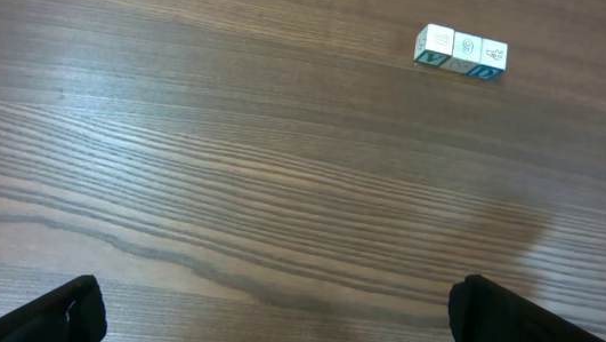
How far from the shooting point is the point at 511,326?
0.079m

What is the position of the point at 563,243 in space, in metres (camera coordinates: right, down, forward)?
(0.279, 0.077, 0.411)

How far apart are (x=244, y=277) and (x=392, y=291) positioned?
0.484ft

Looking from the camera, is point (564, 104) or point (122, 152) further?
point (564, 104)

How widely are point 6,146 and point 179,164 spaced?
0.557 ft

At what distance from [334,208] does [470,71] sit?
0.709ft

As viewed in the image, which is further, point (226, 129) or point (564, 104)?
point (564, 104)

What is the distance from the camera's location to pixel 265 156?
379mm

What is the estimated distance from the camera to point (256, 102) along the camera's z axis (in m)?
0.386

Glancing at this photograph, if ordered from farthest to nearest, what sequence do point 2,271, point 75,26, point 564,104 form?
point 564,104
point 75,26
point 2,271

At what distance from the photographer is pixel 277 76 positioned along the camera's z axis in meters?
0.394

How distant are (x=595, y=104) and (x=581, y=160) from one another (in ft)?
0.234

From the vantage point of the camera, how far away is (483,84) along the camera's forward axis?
0.426 meters

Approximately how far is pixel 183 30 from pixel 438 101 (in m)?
0.289

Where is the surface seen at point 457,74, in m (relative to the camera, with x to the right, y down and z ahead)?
(0.173, -0.108, 0.423)

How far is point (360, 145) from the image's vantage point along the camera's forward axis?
0.395m

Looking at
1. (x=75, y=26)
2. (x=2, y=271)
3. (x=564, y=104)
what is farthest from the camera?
(x=564, y=104)

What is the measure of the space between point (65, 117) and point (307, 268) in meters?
0.285

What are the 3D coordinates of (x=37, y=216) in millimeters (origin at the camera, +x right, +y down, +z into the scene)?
(-255, 44, 340)

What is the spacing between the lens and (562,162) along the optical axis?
42.5 centimetres

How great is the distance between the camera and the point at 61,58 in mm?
365

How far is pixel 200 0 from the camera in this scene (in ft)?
1.295

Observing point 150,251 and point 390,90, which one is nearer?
point 150,251
